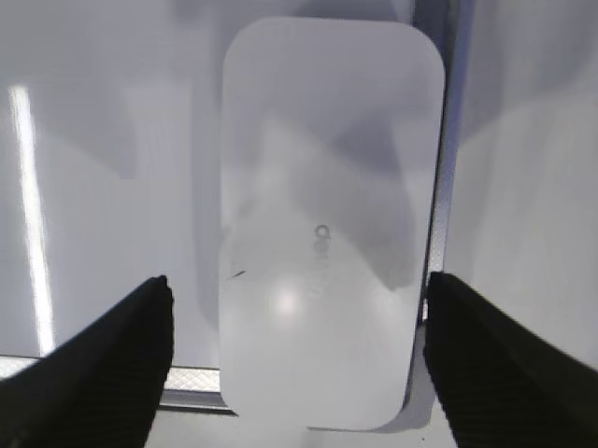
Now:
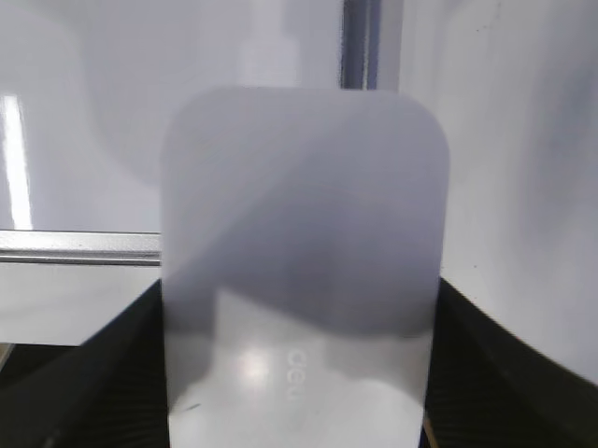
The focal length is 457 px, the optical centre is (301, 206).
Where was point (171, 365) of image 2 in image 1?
on the gripper
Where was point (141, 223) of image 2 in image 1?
hidden
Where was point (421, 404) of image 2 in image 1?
moved
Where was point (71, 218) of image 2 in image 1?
[30, 335]
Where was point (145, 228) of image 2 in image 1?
hidden
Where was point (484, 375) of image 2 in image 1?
on the gripper
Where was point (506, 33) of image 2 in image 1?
out of view
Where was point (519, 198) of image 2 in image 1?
out of view
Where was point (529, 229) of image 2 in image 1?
out of view
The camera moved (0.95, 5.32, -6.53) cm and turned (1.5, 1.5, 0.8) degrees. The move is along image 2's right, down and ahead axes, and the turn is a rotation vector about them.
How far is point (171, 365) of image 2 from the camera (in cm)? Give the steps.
Match in image 1: it moves with the camera, so can't triangulate
Depth by eye ≈ 10.4 cm
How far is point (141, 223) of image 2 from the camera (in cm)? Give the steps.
Match in image 1: hidden, so can't triangulate
Depth by eye ≈ 25.1 cm
